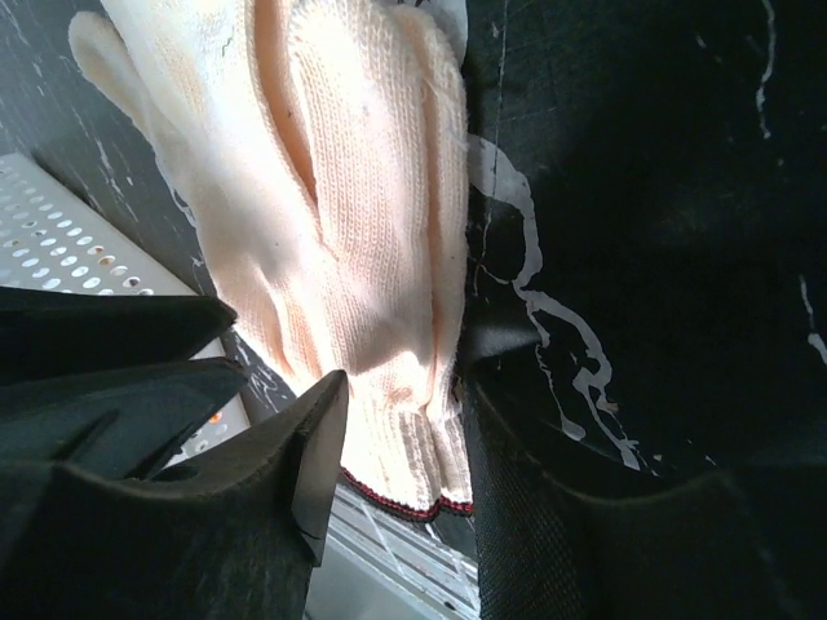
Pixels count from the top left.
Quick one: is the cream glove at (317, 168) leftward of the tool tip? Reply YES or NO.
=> YES
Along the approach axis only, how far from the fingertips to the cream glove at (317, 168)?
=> 2.3 cm ahead.
